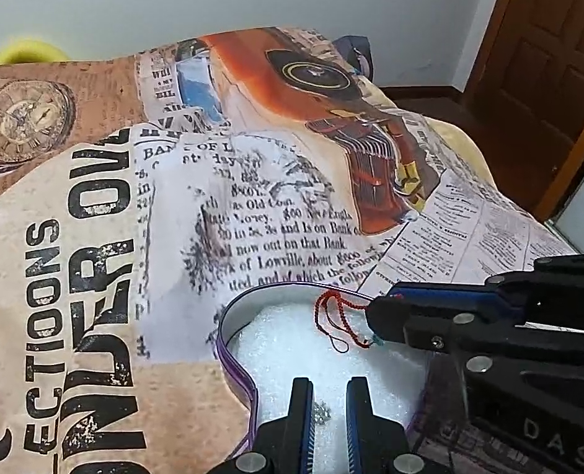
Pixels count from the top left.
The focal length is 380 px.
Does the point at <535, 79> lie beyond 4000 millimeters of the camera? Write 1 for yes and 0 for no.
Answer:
0
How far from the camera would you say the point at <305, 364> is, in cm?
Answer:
16.3 centimeters
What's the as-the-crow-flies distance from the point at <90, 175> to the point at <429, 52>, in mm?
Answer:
1960 millimeters
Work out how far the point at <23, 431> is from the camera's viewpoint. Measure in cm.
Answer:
12.8 centimeters
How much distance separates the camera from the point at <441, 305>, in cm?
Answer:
12.5 centimeters
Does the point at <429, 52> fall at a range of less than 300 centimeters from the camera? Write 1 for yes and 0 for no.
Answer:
1
